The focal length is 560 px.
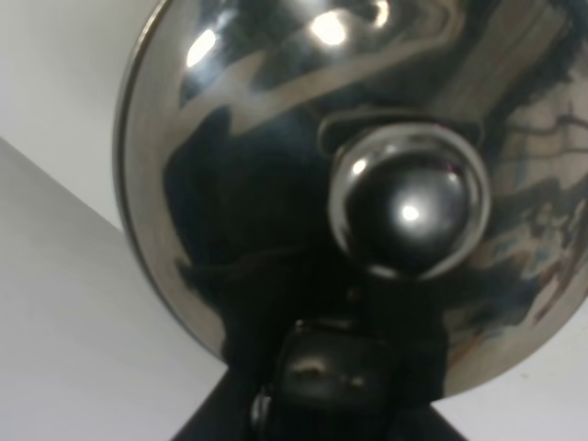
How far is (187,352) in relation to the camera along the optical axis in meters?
0.447

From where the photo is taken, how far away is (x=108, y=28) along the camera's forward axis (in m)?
0.242

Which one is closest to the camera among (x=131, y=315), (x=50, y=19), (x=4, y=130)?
(x=50, y=19)

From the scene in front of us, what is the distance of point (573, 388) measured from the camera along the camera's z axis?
310 mm

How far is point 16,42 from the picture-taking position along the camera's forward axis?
0.879 feet

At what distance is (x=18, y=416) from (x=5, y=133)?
0.182 metres

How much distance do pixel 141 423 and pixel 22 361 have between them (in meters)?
0.095

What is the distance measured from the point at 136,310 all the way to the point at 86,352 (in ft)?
0.147

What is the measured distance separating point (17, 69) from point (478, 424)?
34.8 centimetres

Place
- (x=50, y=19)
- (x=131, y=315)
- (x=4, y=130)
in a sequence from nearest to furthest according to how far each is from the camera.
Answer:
(x=50, y=19)
(x=4, y=130)
(x=131, y=315)

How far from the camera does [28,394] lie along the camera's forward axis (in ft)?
1.225

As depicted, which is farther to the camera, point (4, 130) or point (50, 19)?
point (4, 130)

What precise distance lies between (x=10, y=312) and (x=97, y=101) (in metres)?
0.185

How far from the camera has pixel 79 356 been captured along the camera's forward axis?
402 millimetres

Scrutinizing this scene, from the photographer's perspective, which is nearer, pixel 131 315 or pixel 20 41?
pixel 20 41

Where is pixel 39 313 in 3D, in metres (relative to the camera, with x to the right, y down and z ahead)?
(-0.181, 0.062, 0.392)

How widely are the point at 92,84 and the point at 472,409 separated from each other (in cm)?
29.7

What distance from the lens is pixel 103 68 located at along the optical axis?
26.1 centimetres

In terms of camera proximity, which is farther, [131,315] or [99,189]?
[131,315]

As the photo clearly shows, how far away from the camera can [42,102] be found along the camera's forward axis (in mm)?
294

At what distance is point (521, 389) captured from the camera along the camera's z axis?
32.9 cm

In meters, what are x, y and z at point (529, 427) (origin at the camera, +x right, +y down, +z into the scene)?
(0.145, 0.129, 0.355)

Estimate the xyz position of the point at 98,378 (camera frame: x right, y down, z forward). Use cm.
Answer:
(-14.5, 11.2, 40.6)
